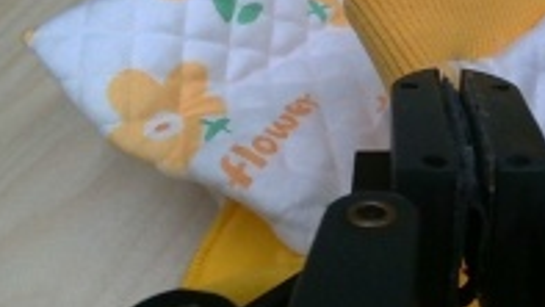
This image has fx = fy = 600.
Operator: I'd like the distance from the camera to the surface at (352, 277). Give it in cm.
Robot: 6.2 cm
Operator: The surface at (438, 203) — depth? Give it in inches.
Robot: 3.1 in
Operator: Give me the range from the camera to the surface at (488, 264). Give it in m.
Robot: 0.078 m
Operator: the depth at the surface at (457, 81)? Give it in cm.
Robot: 11.0 cm
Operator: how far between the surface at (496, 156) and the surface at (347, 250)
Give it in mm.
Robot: 26 mm
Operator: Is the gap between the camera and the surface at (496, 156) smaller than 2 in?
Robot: No
